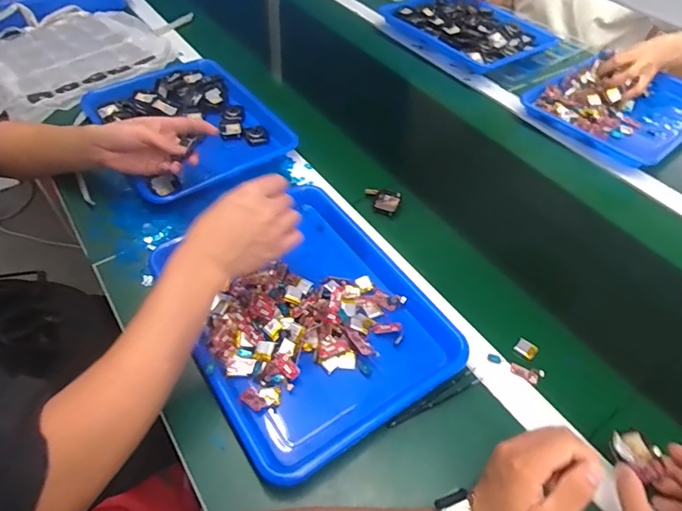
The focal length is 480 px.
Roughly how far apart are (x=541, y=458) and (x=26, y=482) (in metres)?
0.40

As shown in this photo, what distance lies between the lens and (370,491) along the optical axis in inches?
17.64

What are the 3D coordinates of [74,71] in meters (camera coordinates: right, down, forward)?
(-0.494, -0.342, 0.882)

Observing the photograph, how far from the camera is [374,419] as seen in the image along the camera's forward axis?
458 millimetres

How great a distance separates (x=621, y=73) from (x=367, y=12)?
52.0 centimetres

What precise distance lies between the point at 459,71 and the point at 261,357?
699mm

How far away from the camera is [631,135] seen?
0.80m

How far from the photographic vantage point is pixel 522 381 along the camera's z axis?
0.51m

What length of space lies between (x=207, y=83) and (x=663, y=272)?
2.480ft

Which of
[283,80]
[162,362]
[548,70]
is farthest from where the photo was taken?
[283,80]

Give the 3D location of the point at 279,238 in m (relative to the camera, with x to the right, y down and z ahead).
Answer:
(-0.062, -0.017, 0.480)

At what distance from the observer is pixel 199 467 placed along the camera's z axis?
51.6 centimetres

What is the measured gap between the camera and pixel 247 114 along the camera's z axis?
31.39 inches

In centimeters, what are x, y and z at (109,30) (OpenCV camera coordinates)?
(-46.1, -44.8, 94.9)

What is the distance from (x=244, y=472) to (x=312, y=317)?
18.9 cm

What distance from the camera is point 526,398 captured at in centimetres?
50.0

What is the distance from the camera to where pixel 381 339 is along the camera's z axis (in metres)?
0.53

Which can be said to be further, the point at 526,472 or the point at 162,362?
the point at 162,362

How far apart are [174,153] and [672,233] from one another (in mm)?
798

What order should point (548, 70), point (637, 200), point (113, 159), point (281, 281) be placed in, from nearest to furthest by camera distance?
1. point (281, 281)
2. point (113, 159)
3. point (637, 200)
4. point (548, 70)

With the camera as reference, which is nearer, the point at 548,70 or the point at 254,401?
the point at 254,401

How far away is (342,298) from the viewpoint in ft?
1.76

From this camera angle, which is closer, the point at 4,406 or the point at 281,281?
the point at 4,406
